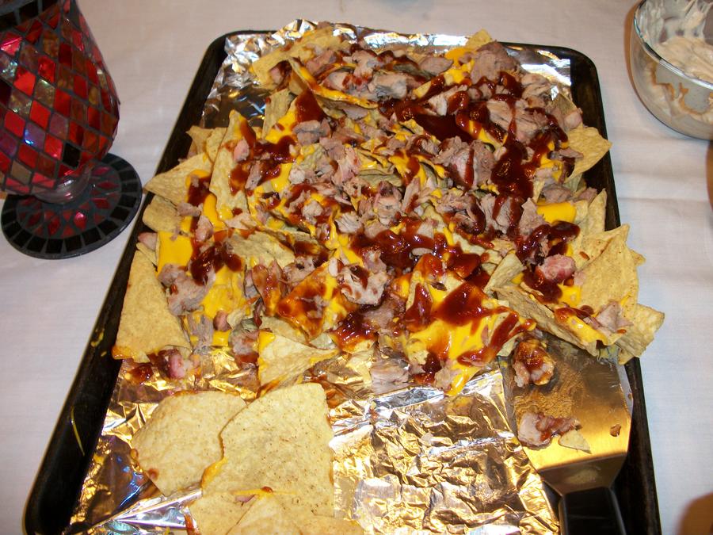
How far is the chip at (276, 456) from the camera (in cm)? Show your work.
Endpoints: (316, 384), (317, 513)
Physical size ≈ 7.2 cm
Size in pixels = sqrt((317 - 316)^2 + (513 - 384)^2) = 129 px
Focal length ≈ 720 px
Depth = focal length * physical size / size in pixels = 720 * 7.2 / 129 = 40.2 cm
